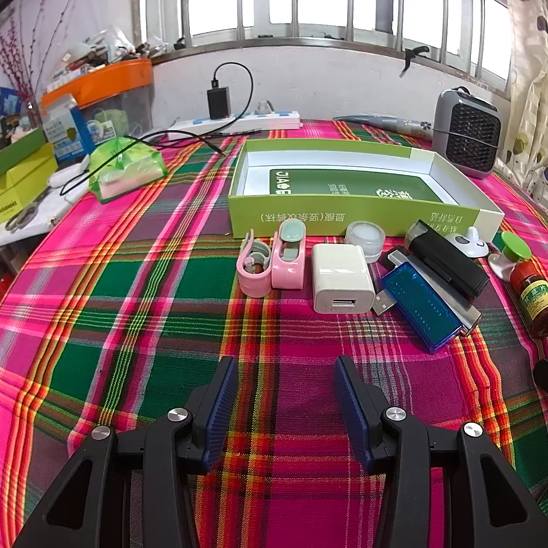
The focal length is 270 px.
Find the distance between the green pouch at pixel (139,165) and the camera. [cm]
25.1 centimetres
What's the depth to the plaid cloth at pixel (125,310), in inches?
6.0 inches
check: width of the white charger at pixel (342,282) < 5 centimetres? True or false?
true
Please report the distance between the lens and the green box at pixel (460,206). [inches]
6.7 inches
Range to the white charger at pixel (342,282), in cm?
13.8 centimetres
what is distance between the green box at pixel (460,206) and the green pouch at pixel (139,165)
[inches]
12.9 inches
